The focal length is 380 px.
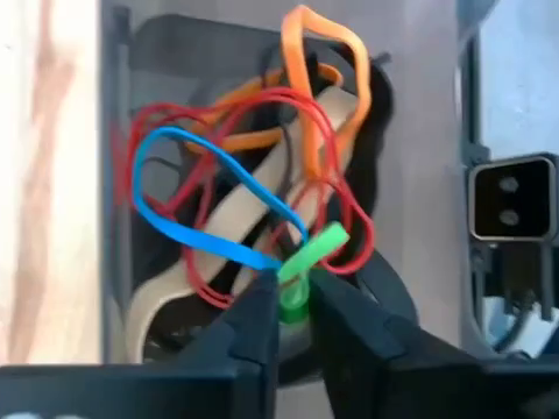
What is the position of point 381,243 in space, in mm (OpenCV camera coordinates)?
(55, 19, 207)

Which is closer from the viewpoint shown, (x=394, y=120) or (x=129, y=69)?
(x=129, y=69)

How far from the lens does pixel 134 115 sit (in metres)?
0.160

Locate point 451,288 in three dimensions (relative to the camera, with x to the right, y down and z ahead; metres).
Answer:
(0.100, 0.046, 0.227)

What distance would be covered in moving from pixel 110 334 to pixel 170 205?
0.191 feet

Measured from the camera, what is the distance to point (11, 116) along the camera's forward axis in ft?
0.461

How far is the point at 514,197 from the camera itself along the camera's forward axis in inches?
8.08

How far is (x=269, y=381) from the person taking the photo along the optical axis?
0.068m

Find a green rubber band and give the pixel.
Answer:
[310,253]

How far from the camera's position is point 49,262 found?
0.465 feet

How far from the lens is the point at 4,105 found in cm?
14.0

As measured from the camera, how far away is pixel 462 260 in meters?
0.232

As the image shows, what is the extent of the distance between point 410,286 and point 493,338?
6.6cm

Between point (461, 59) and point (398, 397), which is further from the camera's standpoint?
point (461, 59)

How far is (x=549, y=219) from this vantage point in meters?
0.190

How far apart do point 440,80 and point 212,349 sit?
23.2cm

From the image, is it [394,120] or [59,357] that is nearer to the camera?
[59,357]

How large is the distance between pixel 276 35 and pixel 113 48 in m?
0.080
